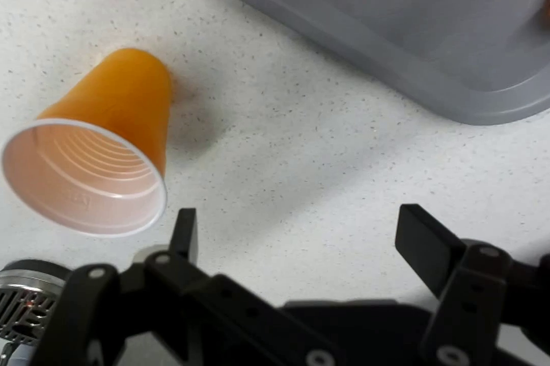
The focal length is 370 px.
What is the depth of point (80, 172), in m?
0.255
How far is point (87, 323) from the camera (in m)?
0.086
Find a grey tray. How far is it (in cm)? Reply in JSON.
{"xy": [458, 51], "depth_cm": 25.7}
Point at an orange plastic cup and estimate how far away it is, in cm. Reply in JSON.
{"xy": [84, 156], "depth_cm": 26.0}
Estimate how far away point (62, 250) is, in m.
0.463
